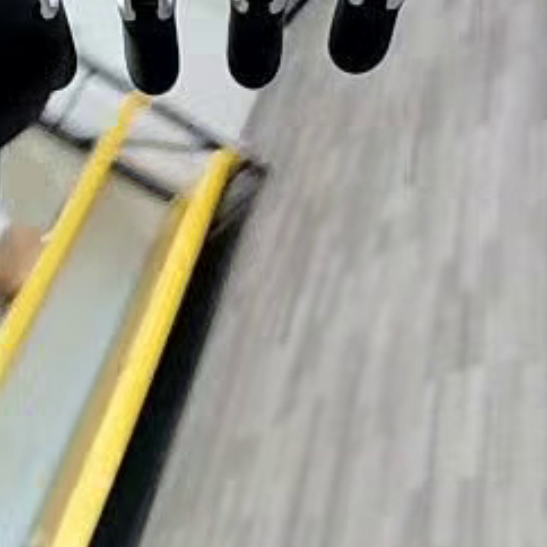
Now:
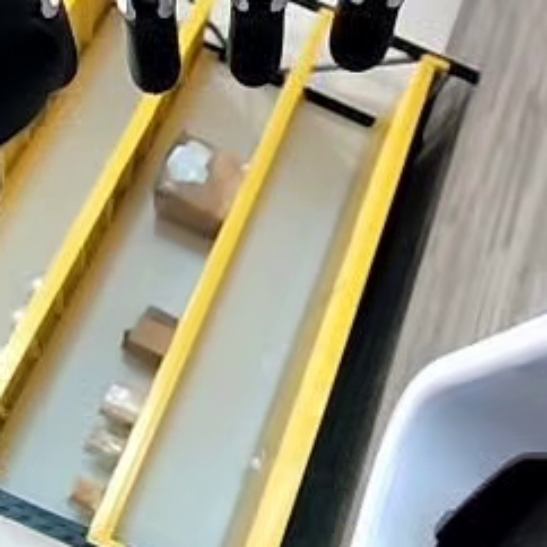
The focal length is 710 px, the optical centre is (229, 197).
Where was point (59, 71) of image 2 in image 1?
on the gripper
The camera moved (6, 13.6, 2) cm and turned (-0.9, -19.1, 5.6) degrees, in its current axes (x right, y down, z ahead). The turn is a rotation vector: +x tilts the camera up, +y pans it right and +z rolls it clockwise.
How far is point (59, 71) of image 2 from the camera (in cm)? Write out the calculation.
In image 1: it moves with the camera, so can't triangulate
Depth ≈ 8.3 cm
